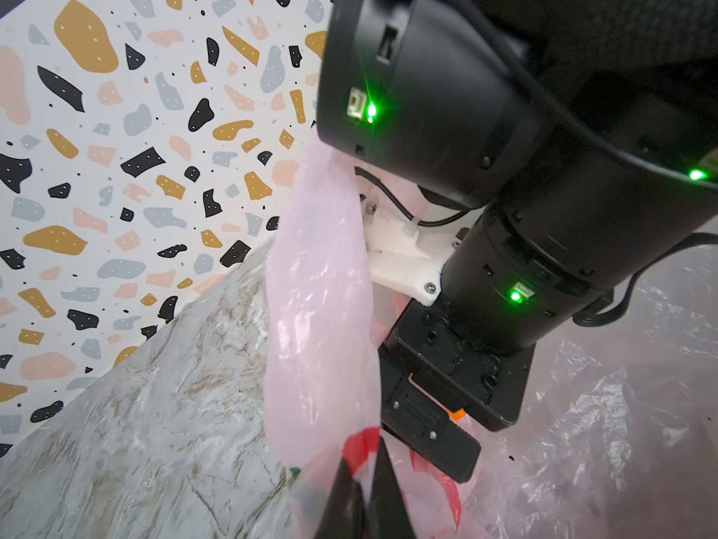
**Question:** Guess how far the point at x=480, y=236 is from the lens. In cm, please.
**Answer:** Around 12.4 cm

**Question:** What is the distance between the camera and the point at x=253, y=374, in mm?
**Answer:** Around 382 mm

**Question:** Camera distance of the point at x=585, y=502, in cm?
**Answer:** Around 18.8 cm

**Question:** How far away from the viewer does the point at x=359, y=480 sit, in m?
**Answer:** Around 0.072 m

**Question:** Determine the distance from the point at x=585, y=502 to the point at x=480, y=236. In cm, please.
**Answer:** Around 19.6 cm

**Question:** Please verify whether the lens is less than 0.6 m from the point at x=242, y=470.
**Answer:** Yep

